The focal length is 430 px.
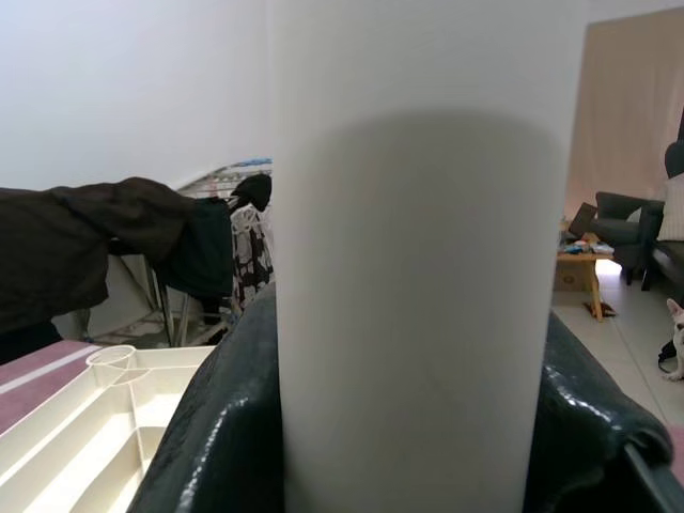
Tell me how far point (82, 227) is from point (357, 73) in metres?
1.025

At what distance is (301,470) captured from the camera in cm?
5.6

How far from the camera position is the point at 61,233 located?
0.879 metres

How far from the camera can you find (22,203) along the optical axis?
0.842 metres

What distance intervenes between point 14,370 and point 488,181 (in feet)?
2.583

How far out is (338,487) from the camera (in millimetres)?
54

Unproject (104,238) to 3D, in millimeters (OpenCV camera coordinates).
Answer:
(-528, -29, 941)

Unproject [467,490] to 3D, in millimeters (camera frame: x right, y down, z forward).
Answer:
(15, 30, 54)

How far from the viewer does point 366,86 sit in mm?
47

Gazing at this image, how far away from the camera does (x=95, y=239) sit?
92.3cm

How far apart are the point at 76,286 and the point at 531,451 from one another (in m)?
1.032

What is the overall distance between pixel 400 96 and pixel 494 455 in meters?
0.045

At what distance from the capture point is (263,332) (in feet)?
0.197

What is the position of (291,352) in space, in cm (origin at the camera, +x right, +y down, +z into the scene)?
(-0.7, 1.3, 5.5)

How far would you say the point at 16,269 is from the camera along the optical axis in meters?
0.826

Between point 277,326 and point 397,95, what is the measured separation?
0.107ft

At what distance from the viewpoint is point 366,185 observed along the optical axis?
0.049 meters

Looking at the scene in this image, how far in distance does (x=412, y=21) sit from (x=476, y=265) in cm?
2.8
